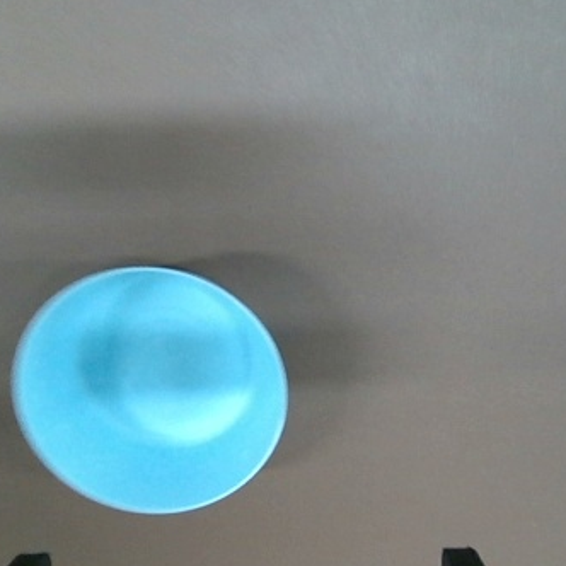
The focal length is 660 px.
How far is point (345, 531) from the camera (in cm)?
38.0
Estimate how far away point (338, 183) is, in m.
0.317
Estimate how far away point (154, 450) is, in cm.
34.6
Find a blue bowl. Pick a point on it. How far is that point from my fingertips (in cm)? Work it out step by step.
Where the fingertips would meet: at (249, 565), depth: about 16.4 cm
Blue bowl: at (149, 382), depth: about 34.3 cm
Ahead = object depth - fingertip depth = 34.3 - 16.4 = 17.9 cm
Right of the fingertips: about -6.4 cm
Down from the fingertips: about -3.0 cm
Straight-line distance = sqrt(ahead^2 + right^2 + down^2) = sqrt(17.9^2 + (-6.4)^2 + (-3.0)^2) = 19.2 cm
